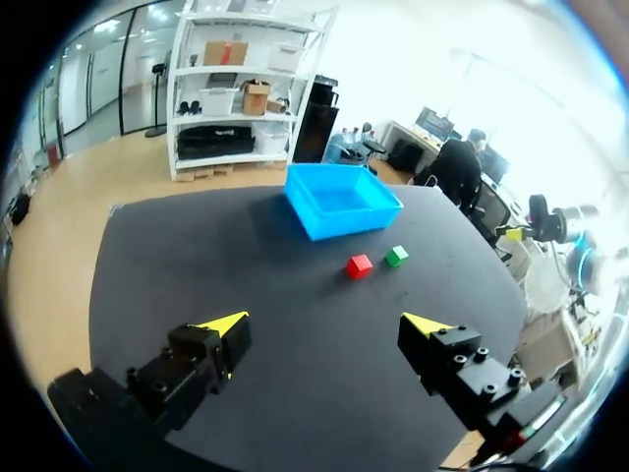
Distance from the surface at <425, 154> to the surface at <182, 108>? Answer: ~3.14 m
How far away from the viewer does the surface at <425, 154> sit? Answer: ~2.72 m
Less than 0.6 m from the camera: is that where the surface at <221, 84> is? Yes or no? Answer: no
